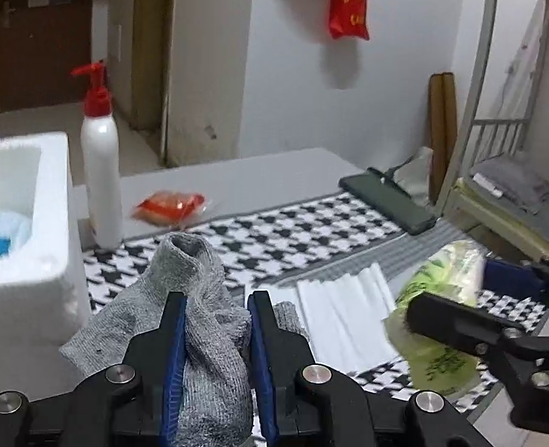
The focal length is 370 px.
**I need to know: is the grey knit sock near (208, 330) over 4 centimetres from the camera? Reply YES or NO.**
YES.

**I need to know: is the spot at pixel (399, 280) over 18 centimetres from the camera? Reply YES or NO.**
YES.

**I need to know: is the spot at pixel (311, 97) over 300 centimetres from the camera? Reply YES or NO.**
NO.

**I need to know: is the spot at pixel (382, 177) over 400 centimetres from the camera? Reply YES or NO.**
NO.

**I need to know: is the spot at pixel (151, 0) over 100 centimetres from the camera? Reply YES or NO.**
YES.

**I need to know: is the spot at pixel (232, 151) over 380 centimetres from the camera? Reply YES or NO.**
NO.

